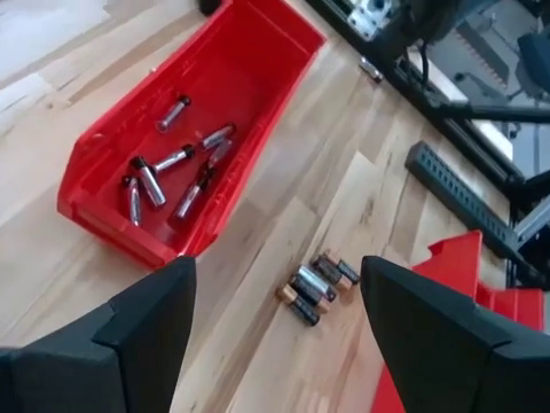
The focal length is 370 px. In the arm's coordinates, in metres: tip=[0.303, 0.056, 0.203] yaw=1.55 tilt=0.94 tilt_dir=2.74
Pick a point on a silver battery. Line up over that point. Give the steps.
Silver battery: pixel (222, 132)
Going straight down, the gripper lands at: (133, 357)
Offset right in the picture ≈ 0.053 m
Offset up in the picture ≈ 0.220 m
Picture right, in the arm's axes = (cos(yaw), sin(yaw)) = (cos(1.55), sin(1.55)) = (0.021, 1.000)
Picture up, in the arm's axes = (-sin(yaw), cos(yaw)) = (-1.000, 0.021)
Move = offset right × picture right + offset up × picture up = 0.053 × (0.021, 1.000) + 0.220 × (-1.000, 0.021) = (-0.219, 0.058) m
Target = tip + move = (0.303, 0.056) + (-0.219, 0.058) = (0.084, 0.114) m
Distance to move = √((-0.219)² + 0.058²) = 0.227 m
Lined up already (within 0.02 m)? 0.227 ≥ 0.02, so no
